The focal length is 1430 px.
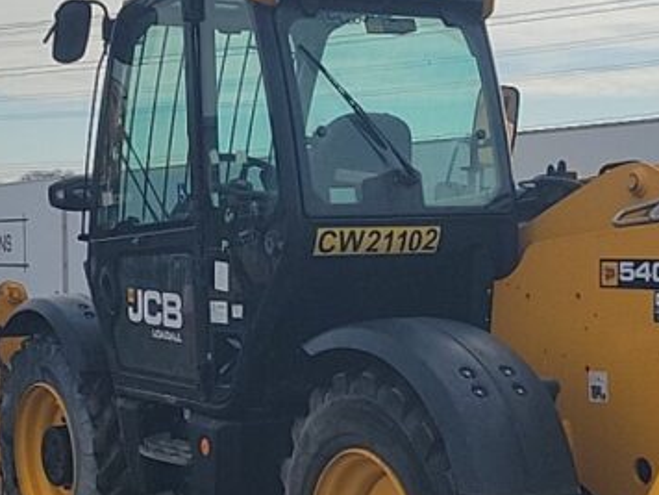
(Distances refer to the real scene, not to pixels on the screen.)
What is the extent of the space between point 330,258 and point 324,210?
6.5 inches

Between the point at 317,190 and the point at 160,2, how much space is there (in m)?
1.29

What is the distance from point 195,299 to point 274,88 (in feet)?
3.05

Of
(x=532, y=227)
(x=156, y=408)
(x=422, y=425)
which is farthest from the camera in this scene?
(x=156, y=408)

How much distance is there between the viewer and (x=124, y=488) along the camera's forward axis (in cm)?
614

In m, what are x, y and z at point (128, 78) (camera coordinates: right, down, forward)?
(-0.83, -0.70, 6.12)

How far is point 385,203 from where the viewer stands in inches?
197

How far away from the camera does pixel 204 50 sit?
5.46 meters

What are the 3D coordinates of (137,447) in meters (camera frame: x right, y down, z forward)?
(-0.79, 0.83, 5.99)

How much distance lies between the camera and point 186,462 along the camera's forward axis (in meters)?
5.56

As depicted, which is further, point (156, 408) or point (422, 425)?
point (156, 408)

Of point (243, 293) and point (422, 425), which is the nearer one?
point (422, 425)

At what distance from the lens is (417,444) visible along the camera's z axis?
4.24 meters

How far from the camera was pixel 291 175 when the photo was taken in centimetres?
492

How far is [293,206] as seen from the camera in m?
4.88

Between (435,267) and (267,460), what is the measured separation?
0.97 metres

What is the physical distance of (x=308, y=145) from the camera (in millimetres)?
5008

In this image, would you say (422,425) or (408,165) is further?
(408,165)

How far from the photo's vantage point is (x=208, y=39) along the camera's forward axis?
545 cm

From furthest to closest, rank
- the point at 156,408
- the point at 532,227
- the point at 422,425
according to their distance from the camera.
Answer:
1. the point at 156,408
2. the point at 532,227
3. the point at 422,425

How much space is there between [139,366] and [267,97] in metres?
1.50

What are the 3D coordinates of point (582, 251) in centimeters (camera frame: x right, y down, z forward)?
(83, 1, 469)

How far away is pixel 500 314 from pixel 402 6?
47.2 inches
